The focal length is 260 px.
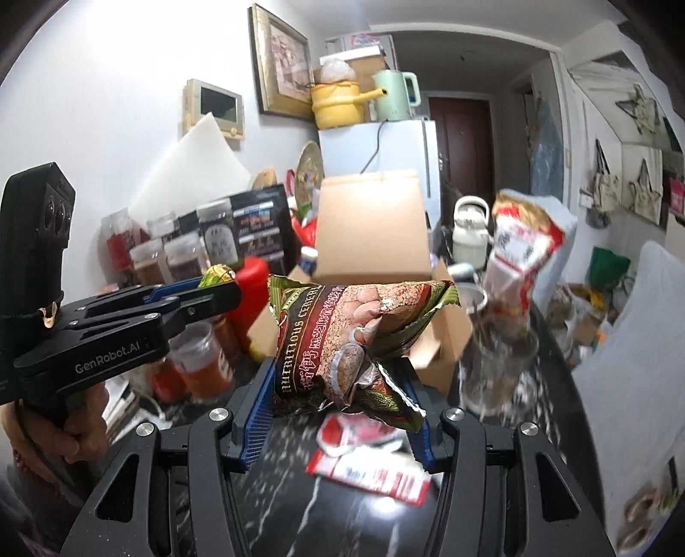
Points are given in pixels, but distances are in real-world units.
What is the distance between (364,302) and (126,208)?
0.459 metres

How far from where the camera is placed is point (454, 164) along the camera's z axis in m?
3.213

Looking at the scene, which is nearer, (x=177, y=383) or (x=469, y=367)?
(x=469, y=367)

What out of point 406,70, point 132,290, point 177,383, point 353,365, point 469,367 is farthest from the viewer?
point 406,70

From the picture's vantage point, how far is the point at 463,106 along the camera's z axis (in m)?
2.711

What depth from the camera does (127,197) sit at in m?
0.362

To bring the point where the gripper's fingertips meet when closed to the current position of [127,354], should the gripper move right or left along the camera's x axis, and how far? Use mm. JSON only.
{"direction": "left", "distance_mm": 83}

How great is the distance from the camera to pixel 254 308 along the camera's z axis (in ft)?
1.411

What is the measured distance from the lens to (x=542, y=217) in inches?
12.28

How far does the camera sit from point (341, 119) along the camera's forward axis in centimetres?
93.3

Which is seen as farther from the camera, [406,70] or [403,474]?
[406,70]

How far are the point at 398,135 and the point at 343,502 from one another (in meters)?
1.154

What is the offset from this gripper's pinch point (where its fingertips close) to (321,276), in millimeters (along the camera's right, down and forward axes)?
(-32, -68, 384)

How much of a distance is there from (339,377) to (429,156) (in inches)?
43.81

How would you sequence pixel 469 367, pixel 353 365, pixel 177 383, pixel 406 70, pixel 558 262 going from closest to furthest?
1. pixel 353 365
2. pixel 469 367
3. pixel 177 383
4. pixel 558 262
5. pixel 406 70

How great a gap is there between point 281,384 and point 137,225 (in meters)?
0.474

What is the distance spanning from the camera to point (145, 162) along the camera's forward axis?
38.4 cm

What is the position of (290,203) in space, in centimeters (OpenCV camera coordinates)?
(-14.9, -28.4, 80.5)

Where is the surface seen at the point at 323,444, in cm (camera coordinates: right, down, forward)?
(-1.7, 18.1, 27.8)

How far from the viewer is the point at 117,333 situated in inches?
2.91

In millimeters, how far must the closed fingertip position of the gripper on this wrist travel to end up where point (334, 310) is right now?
43

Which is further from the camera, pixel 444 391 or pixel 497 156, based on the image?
pixel 497 156

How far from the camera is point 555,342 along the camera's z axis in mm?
362

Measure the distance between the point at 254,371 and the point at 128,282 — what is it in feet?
0.921

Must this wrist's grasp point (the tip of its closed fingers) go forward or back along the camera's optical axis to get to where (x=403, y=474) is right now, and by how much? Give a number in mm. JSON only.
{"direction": "forward", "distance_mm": 104}

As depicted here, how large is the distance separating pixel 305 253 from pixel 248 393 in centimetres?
42.9

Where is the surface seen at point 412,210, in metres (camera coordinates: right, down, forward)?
(0.155, -0.170, 0.512)
